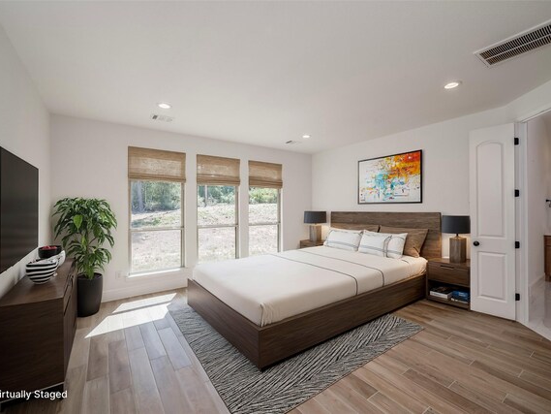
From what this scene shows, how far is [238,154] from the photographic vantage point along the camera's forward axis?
5.04 meters

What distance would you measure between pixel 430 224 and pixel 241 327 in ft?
10.5

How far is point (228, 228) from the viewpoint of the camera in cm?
498

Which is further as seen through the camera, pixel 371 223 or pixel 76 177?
pixel 371 223

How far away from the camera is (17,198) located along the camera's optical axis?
2.12 meters

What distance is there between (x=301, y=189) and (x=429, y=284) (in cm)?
318

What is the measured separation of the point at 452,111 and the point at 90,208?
484cm

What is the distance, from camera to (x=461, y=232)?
326cm

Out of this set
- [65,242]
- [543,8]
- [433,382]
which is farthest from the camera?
[65,242]

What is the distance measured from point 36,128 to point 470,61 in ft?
13.8

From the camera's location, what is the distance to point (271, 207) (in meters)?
5.59

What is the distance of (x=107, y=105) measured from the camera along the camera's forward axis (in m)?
3.24

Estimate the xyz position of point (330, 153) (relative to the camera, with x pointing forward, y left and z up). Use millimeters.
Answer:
(5617, -1225, 1164)

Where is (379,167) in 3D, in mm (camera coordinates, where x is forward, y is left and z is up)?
(4569, -1875, 713)

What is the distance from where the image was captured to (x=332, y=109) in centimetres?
324

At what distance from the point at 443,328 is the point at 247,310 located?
218 centimetres

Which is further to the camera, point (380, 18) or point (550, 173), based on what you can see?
point (550, 173)

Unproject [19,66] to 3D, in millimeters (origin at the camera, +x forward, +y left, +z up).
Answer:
(2286, 2121, 1172)

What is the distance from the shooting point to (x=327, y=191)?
568 centimetres

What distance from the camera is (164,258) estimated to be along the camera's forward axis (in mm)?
4410

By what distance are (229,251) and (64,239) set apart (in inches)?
95.2

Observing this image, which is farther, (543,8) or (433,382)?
(433,382)

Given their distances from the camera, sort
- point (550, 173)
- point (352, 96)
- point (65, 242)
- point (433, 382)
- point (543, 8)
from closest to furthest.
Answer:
point (543, 8) → point (433, 382) → point (352, 96) → point (65, 242) → point (550, 173)
